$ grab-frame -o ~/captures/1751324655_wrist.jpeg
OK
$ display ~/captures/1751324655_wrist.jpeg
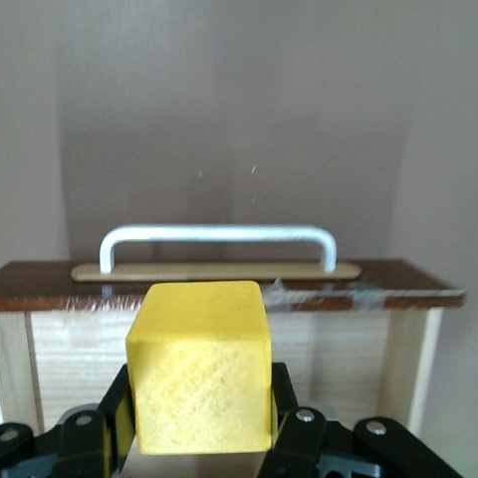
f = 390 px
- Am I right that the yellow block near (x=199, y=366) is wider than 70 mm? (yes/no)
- no
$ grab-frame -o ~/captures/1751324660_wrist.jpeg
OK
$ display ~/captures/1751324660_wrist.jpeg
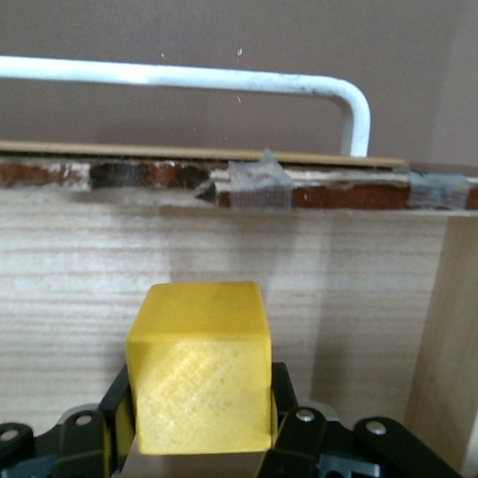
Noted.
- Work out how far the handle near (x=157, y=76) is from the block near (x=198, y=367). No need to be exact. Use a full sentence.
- The handle near (x=157, y=76) and the block near (x=198, y=367) are 108 mm apart.
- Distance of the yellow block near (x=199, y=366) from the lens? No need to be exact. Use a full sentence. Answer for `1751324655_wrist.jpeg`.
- The distance from the camera to the yellow block near (x=199, y=366) comes out to 134 mm.
